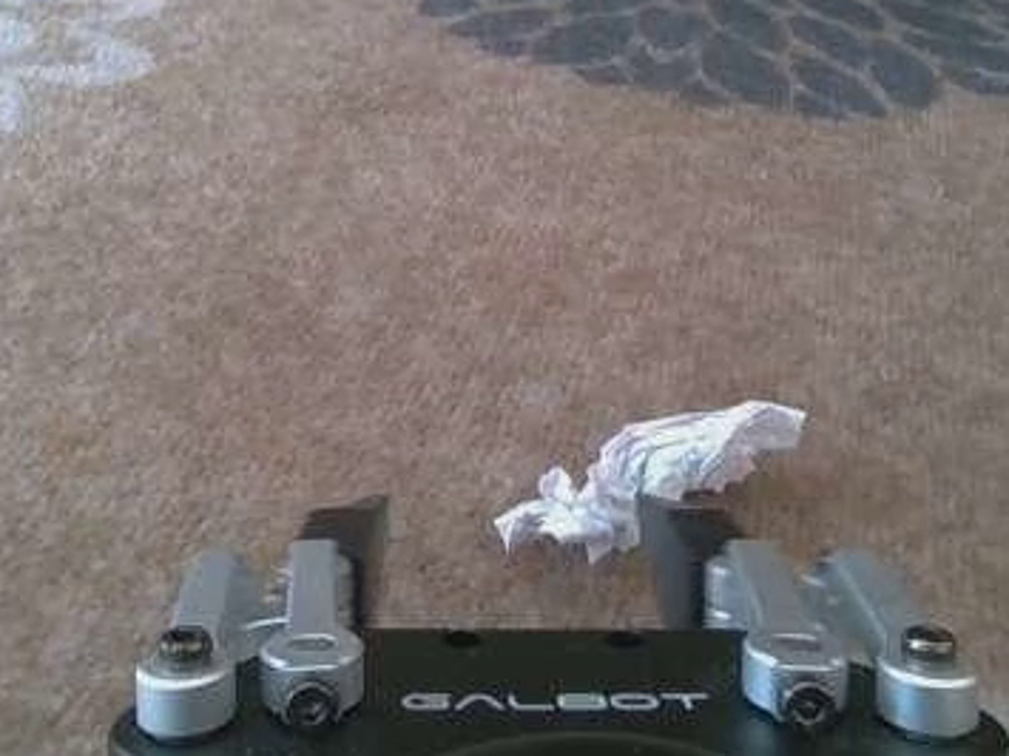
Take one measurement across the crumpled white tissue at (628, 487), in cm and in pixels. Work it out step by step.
Actual span ~ 6.4 cm
Opposite edges: (534, 542), (773, 404)
Apparent span = sqrt((773 - 534)**2 + (542 - 404)**2) = 276 px
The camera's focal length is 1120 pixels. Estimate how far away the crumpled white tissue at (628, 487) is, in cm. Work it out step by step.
Depth = focal length * actual span / apparent span = 1120 * 6.4 / 276 = 26.0 cm
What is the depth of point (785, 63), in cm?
45.2
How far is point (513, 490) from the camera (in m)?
0.26
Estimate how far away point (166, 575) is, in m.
0.24
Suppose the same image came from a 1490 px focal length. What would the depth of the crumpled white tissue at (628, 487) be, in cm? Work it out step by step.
Depth = focal length * actual span / apparent span = 1490 * 6.4 / 276 = 34.6 cm
